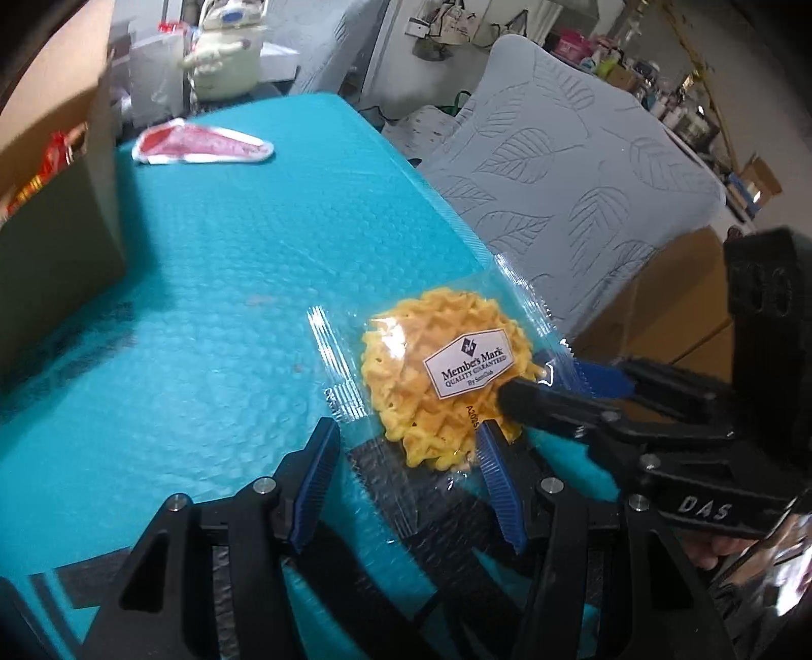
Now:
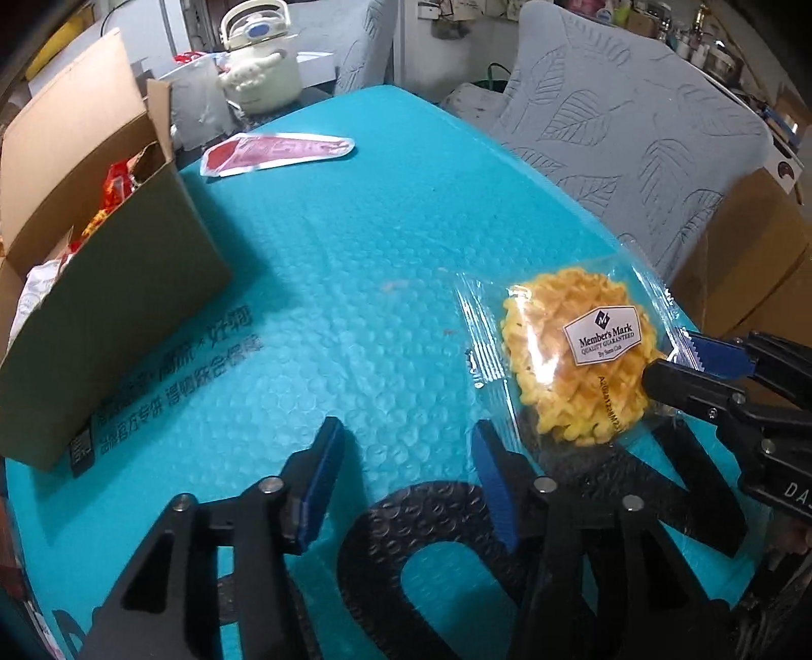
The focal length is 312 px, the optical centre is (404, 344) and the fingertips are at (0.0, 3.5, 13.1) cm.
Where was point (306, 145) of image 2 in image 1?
[230, 144]
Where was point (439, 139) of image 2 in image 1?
[355, 157]
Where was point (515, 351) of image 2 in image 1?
[375, 388]
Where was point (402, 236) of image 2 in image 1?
[283, 251]
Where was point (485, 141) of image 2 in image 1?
[402, 165]
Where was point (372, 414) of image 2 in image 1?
[215, 425]
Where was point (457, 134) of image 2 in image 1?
[376, 154]
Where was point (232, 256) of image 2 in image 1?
[133, 248]
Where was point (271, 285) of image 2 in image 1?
[156, 284]
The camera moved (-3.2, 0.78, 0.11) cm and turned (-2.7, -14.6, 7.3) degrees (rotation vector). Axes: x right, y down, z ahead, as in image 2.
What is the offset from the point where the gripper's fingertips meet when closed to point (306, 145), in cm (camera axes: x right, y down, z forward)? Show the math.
Match in image 1: (230, 144)
Lens distortion: too large to triangulate
Depth by eye ≈ 22.2 cm
Right of the camera ≈ -8.6 cm
Down from the camera ≈ -17.3 cm
From the fingertips = (right, down, depth) − fingertips = (-8.6, -17.3, 22.2) − (0.0, 3.5, 13.1) = (-8.6, -20.8, 9.1) cm
Between the fingers? no
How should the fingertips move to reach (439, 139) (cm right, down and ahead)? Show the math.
Match in image 1: (355, 157)
Lens distortion: too large to triangulate
Depth by eye ≈ 22.1 cm
Right of the camera ≈ 2.9 cm
Down from the camera ≈ -17.2 cm
From the fingertips = (right, down, depth) − fingertips = (2.9, -17.2, 22.1) − (0.0, 3.5, 13.1) = (2.9, -20.7, 9.0) cm
Between the fingers? no
